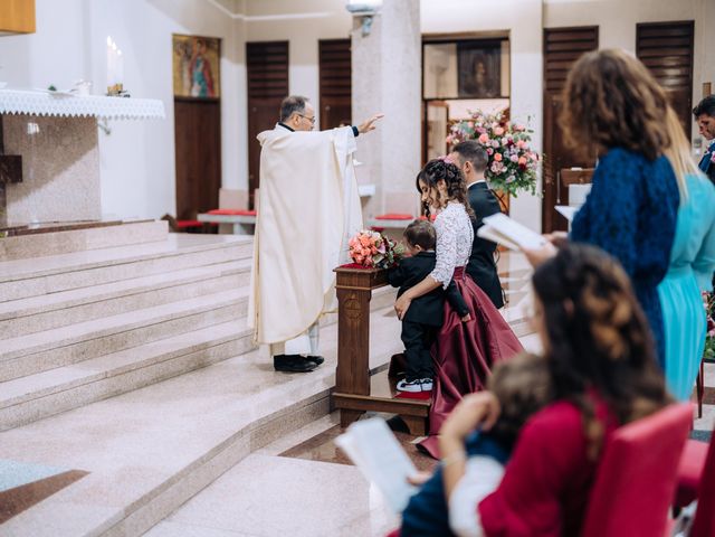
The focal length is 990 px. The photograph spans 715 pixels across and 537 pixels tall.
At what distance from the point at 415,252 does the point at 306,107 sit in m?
1.28

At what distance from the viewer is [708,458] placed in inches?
105

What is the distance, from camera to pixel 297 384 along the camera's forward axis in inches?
222

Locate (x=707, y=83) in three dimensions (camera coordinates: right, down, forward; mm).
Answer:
(3945, -2082, 11141)

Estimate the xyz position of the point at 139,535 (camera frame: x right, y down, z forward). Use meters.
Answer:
(-0.84, 1.03, 3.81)

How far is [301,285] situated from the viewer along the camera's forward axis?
19.1 feet

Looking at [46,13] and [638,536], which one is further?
[46,13]

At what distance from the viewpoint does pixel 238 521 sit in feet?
13.0

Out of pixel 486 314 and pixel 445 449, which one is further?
pixel 486 314

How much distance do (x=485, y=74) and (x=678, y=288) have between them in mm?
9893

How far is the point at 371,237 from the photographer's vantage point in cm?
523

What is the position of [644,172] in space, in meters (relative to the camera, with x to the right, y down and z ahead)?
(0.76, -0.25, 2.61)

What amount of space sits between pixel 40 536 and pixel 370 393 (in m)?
2.28

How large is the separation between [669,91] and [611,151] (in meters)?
9.79

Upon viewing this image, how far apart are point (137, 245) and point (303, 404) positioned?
3336mm

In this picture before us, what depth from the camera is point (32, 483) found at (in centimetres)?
388

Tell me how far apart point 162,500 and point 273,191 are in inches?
94.5

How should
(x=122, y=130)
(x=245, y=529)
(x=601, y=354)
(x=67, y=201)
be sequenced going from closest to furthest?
1. (x=601, y=354)
2. (x=245, y=529)
3. (x=67, y=201)
4. (x=122, y=130)

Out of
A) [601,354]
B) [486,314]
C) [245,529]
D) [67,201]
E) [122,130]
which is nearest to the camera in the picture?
[601,354]

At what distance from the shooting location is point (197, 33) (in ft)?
40.0

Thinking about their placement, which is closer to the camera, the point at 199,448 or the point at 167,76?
the point at 199,448

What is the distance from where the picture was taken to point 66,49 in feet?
32.1

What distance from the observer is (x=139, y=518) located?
3787 mm
